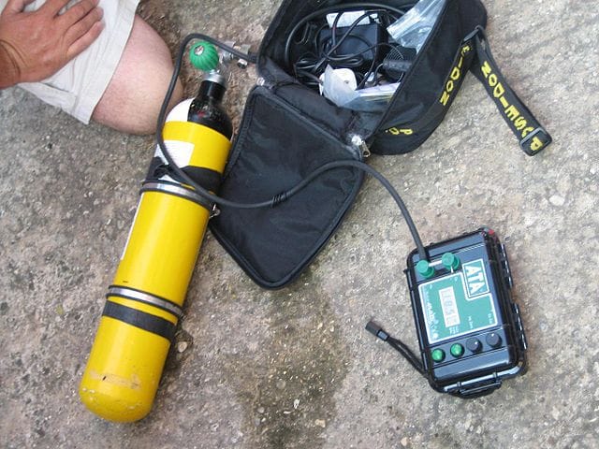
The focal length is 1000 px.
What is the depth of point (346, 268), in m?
1.37
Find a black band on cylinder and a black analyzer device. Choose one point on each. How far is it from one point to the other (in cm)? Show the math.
Black band on cylinder: pixel (140, 320), depth ≈ 134.7 cm
Black analyzer device: pixel (464, 315), depth ≈ 122.9 cm
Gap in the image plane ≈ 41.8 cm
Depth gap = 134.7 − 122.9 = 11.8 cm
Total distance = √(gap in the image plane² + depth gap²) = √(41.8² + 11.8²) = 43.4 cm
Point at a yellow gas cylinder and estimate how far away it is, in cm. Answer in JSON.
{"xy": [158, 260], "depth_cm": 136.2}
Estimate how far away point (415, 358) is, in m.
1.28
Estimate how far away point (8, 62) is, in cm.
139.8
